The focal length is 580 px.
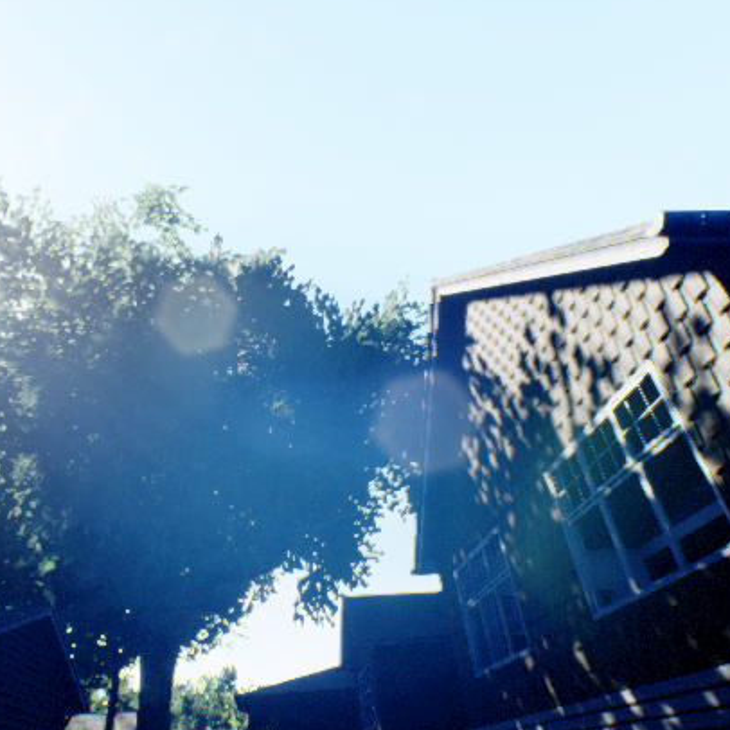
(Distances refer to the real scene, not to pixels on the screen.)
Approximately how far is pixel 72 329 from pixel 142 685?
16.9 m

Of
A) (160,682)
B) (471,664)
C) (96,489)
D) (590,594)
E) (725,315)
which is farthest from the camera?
(160,682)

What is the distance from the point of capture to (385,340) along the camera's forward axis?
30.7 m

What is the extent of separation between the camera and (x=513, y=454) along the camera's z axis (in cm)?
1005

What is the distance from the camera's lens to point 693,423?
20.2ft

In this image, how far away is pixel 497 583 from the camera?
10.9 metres

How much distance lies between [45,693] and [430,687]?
13345mm

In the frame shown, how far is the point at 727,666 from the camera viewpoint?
583 centimetres

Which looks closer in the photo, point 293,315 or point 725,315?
point 725,315

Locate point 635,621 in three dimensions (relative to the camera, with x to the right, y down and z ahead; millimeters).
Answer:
(3048, 2949, 7083)

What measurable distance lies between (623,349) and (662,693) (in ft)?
12.3

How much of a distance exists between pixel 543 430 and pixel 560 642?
3.03 metres

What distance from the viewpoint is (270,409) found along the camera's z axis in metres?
29.5

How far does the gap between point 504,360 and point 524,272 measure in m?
2.10

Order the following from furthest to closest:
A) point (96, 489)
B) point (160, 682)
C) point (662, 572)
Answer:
point (160, 682) > point (96, 489) > point (662, 572)

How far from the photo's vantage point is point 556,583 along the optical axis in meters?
8.78

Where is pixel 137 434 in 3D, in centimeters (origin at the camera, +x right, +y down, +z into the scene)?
(-1079, 327, 2595)

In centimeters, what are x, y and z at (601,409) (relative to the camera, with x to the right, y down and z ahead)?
(289, 55, 764)

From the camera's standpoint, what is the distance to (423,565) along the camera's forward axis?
1407cm

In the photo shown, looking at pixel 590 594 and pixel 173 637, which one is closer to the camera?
pixel 590 594

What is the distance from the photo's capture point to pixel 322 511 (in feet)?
121

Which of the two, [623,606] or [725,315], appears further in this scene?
[623,606]

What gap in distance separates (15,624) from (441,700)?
14.8 m
